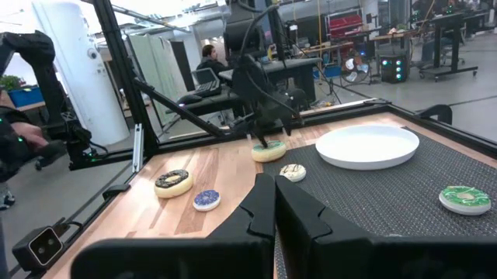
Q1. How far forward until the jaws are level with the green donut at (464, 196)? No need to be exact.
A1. approximately 18 centimetres

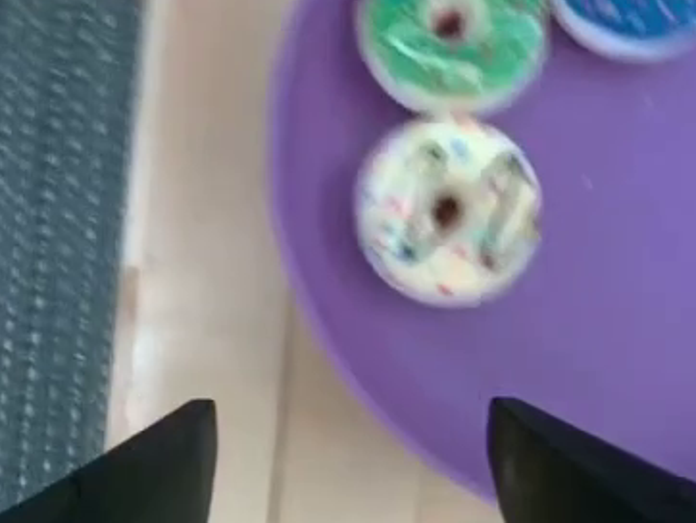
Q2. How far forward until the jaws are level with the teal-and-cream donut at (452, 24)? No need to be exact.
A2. approximately 7 centimetres

